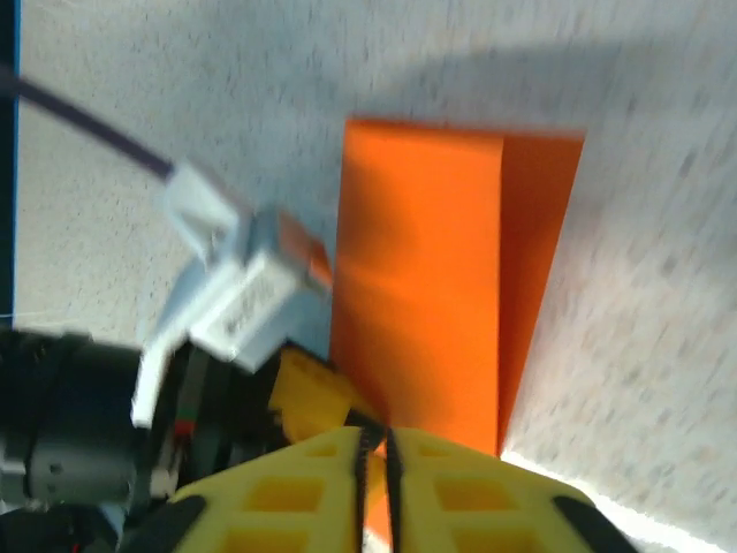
Input: Are the camera and the point at (70, 242) less than 20 cm apart? Write 1 for yes and 0 for no.
Output: 0
Input: Are the camera and the point at (675, 151) less than 10 cm apart? Write 1 for yes and 0 for no.
Output: 0
Input: Are the camera and the point at (149, 144) less than 70 cm apart? Write 1 for yes and 0 for no.
Output: 1
Input: Are the camera and the point at (96, 242) less than 70 cm apart? Write 1 for yes and 0 for no.
Output: 1
Input: Are the camera and the point at (713, 240) less than 30 cm apart? Write 1 for yes and 0 for no.
Output: 1
Input: Are the camera and the point at (98, 327) less than 70 cm apart? Write 1 for yes and 0 for no.
Output: 1
Input: Find the distance between the point at (653, 76) and the camera.
Output: 14.0 cm.
